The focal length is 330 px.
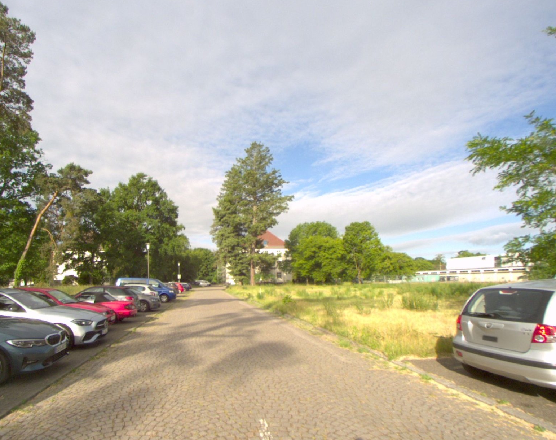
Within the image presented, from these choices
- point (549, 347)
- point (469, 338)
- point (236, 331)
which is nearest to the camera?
point (549, 347)

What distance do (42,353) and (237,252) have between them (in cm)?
6182

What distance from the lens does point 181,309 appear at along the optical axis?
1859 cm

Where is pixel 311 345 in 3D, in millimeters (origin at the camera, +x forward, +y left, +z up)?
(8220, -804, -3193)

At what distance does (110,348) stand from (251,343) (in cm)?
373

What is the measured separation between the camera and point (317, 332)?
10.2 m

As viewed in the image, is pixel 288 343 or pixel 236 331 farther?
pixel 236 331

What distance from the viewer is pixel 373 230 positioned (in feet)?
203

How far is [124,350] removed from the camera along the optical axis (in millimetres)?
7536

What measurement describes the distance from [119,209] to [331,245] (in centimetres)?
4722

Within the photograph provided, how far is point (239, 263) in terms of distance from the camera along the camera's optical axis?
218 feet

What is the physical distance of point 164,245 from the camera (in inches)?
2827

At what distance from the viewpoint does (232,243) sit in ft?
214

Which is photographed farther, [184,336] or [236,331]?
[236,331]

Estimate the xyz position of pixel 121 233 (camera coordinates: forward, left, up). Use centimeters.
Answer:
(6236, 3170, -241)

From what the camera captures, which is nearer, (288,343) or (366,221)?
(288,343)

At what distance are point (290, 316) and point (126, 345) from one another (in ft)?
25.6

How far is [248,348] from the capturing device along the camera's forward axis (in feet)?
24.8

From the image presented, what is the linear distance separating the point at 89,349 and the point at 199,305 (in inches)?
557

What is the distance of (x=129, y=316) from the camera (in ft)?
36.8

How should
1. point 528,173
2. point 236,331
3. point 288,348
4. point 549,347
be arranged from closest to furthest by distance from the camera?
point 549,347 < point 288,348 < point 528,173 < point 236,331

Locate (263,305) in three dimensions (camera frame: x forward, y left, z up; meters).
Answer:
(20.53, 1.07, -5.39)

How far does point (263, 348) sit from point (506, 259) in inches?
281
